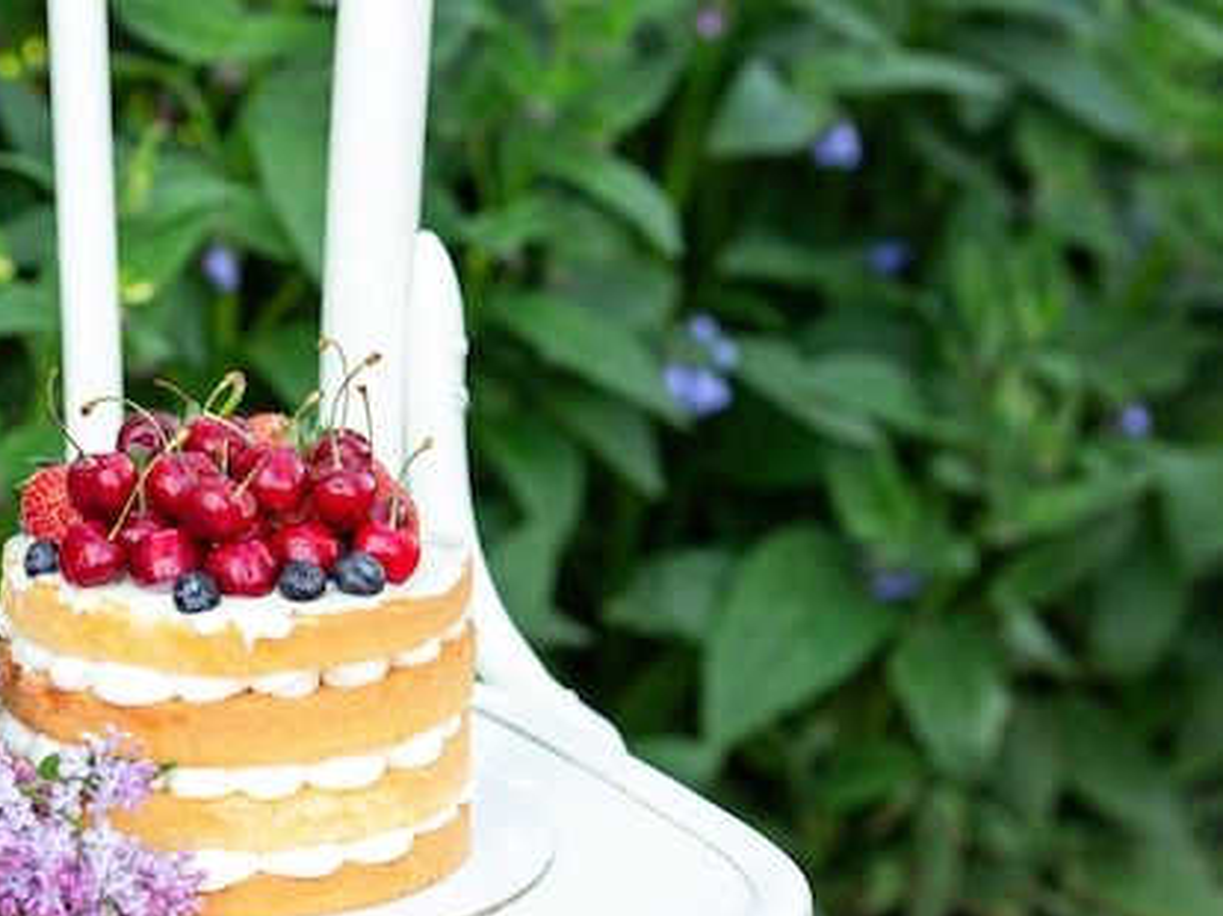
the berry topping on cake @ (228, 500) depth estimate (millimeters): 1454
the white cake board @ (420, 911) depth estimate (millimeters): 1501
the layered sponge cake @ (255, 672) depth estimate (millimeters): 1455
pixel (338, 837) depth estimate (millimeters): 1489
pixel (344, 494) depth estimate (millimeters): 1478
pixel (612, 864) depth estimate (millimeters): 1572
